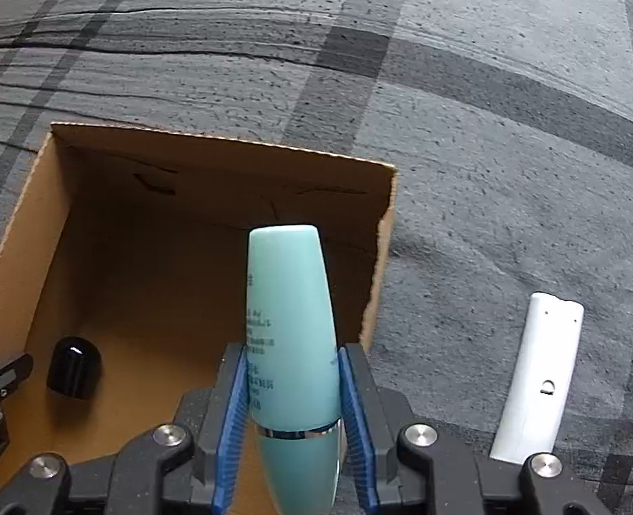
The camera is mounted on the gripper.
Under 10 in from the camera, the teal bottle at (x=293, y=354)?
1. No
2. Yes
2
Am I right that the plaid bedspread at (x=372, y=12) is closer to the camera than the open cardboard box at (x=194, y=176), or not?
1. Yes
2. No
2
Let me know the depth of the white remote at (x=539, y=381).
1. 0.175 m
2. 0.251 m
2
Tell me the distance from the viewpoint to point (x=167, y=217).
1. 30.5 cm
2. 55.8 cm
1
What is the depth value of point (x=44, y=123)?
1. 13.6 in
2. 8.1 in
1
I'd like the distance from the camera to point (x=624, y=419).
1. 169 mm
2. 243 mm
2
